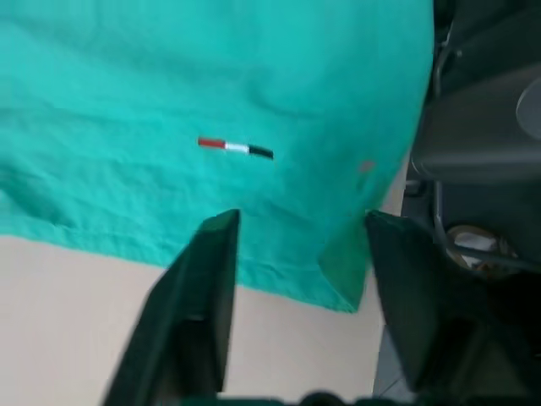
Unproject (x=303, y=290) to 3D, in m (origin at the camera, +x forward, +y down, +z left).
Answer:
(0.127, 0.033, -0.012)

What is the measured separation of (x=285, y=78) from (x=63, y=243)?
130mm

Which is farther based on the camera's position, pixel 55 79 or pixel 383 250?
pixel 55 79

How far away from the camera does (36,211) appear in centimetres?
16.0

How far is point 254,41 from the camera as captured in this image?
5.35 inches

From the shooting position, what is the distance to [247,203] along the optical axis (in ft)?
0.467

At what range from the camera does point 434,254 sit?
7.6 cm

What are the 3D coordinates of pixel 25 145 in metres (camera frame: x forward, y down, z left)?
(0.158, -0.028, 0.119)

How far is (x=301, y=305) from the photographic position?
0.130 meters

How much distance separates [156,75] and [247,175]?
5.9 centimetres

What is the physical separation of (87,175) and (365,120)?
5.03 inches

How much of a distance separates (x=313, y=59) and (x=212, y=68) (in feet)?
0.140

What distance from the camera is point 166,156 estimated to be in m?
0.149

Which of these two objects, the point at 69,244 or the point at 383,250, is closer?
the point at 383,250

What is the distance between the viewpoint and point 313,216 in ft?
0.441

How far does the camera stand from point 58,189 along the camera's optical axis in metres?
0.158

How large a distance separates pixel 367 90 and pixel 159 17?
94 millimetres

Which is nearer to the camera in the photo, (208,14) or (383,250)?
(383,250)

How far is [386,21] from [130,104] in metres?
0.113

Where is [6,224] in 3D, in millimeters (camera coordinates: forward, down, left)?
(160, 11, 130)

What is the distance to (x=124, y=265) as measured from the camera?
15.5 centimetres
